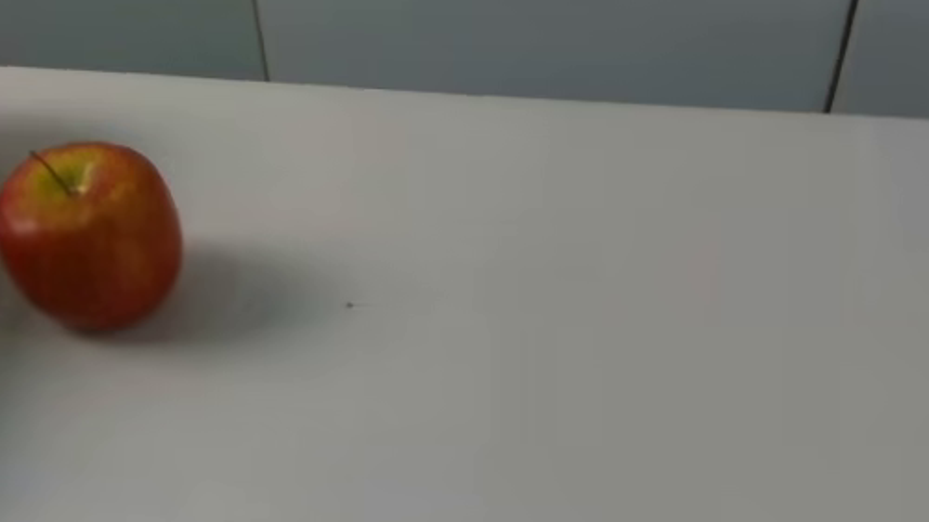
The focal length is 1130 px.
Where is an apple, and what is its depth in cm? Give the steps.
Location: (88, 231)
Endpoints: (70, 143), (107, 329)
Size in pixels = sqrt((107 - 70)^2 + (329 - 143)^2) = 190 px
Physical size ≈ 8.2 cm
Depth = focal length * physical size / size in pixels = 1130 * 8.2 / 190 = 48.8 cm
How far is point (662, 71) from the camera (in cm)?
74.8
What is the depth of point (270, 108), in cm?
64.2
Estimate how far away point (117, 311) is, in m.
0.511
